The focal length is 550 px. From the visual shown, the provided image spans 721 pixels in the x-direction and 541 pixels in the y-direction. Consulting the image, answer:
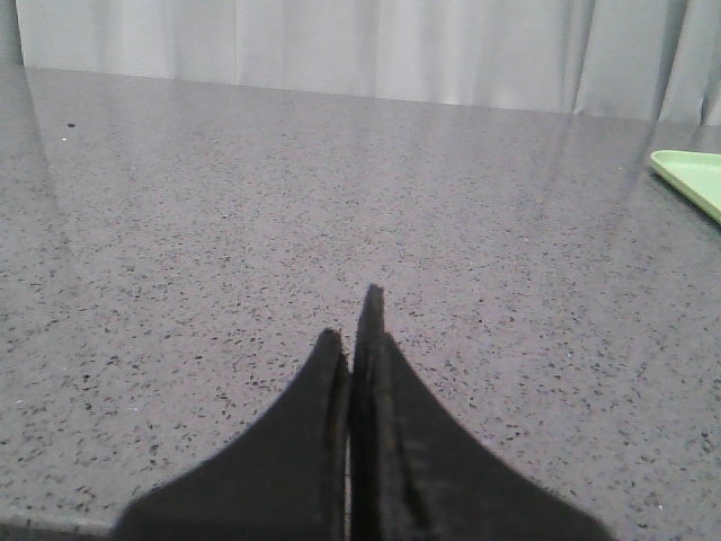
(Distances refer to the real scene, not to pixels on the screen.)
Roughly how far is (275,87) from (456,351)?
0.579 meters

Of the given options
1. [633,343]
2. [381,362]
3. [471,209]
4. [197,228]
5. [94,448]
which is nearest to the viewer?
[381,362]

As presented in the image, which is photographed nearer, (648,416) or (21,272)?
(648,416)

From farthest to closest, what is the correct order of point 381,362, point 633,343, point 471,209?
1. point 471,209
2. point 633,343
3. point 381,362

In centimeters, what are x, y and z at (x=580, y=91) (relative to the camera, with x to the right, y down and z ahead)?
(28.2, -19.7, 71.5)

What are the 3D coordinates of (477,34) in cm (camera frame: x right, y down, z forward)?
(14.5, -26.5, 69.8)

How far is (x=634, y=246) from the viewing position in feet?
1.193

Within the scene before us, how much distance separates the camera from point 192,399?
0.211 meters

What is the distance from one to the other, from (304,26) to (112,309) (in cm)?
54.4

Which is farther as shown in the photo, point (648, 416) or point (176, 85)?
point (176, 85)

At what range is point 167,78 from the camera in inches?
29.54

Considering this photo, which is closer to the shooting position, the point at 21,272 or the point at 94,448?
the point at 94,448

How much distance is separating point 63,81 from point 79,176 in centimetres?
35.7

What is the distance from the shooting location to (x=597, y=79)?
706 mm

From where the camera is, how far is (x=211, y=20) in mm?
710

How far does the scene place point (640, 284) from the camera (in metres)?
0.316

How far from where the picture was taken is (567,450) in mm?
201

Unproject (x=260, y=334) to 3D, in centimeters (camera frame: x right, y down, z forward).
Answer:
(-4.6, 4.0, 25.1)

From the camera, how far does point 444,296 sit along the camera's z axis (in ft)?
0.952

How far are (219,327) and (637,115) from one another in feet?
2.182

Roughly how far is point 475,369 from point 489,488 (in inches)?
7.00

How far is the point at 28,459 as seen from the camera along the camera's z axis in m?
0.182

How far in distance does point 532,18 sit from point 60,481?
692mm
